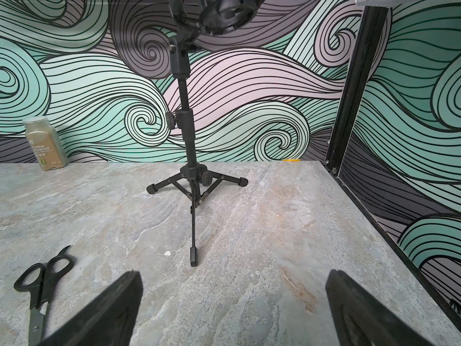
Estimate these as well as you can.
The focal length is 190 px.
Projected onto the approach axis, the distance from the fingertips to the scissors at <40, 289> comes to 0.08 m.
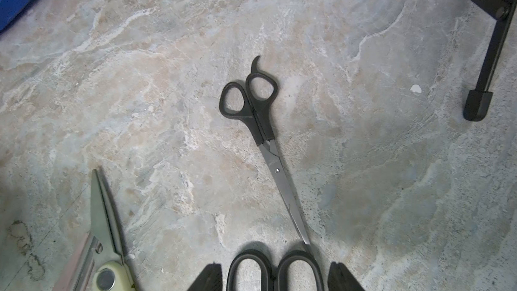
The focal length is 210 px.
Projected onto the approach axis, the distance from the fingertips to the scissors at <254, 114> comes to 0.12 m.
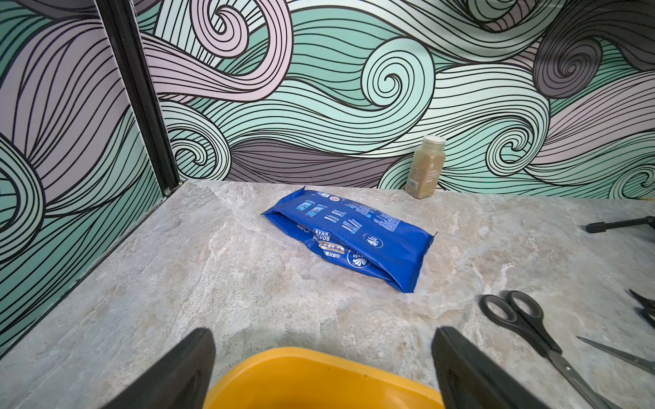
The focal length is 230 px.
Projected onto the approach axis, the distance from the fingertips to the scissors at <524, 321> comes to 0.10 m.
